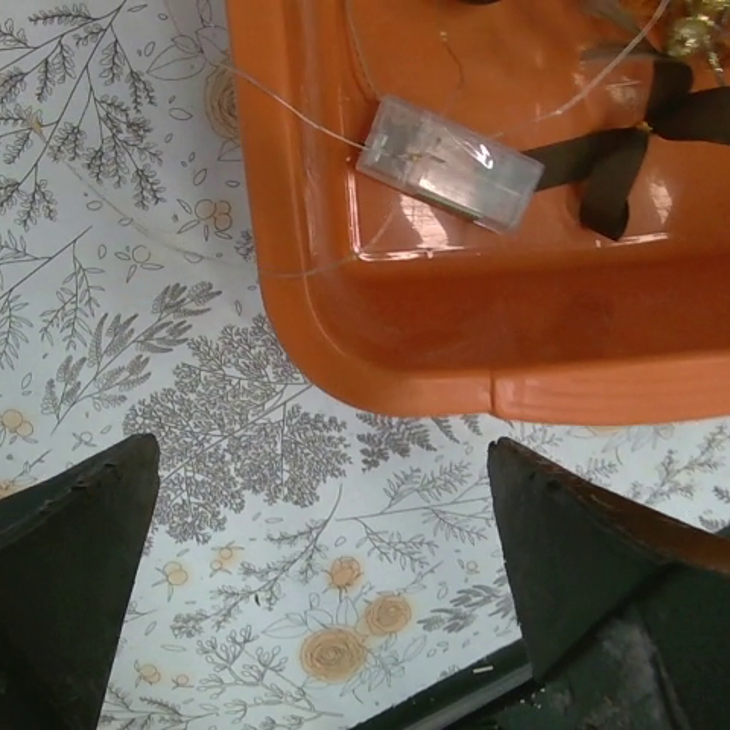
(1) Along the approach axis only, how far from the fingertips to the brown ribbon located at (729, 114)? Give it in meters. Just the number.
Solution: 0.135
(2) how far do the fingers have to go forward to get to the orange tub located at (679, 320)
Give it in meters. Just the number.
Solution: 0.079
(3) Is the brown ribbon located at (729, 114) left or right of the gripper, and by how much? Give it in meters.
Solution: right 0.152
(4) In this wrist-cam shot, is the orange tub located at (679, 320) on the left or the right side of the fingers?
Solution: right
